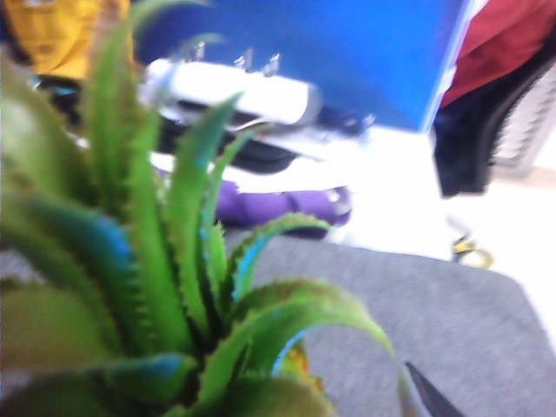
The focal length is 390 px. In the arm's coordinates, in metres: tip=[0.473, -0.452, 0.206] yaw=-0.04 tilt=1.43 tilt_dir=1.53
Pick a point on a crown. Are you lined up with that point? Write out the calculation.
Crown: at (175, 287)
Where the gripper would land if it went straight down: (246, 367)
Error right in the image ≈ -0.014 m
Error up in the image ≈ 0.001 m
Image right, in the arm's axes = (cos(yaw), sin(yaw)) = (cos(-0.04), sin(-0.04)) = (0.999, -0.040)
Image up, in the arm's axes = (-sin(yaw), cos(yaw)) = (0.040, 0.999)
Move = error right · image right + error up · image up = -0.014 · (0.999, -0.040) + 0.001 · (0.040, 0.999) = (-0.014, 0.002) m
Target = tip + move = (0.473, -0.452) + (-0.014, 0.002) = (0.459, -0.450) m
Distance to move = √((-0.014)² + 0.002²) = 0.014 m
Lined up (within 0.02 m)? 0.014 < 0.02, so yes
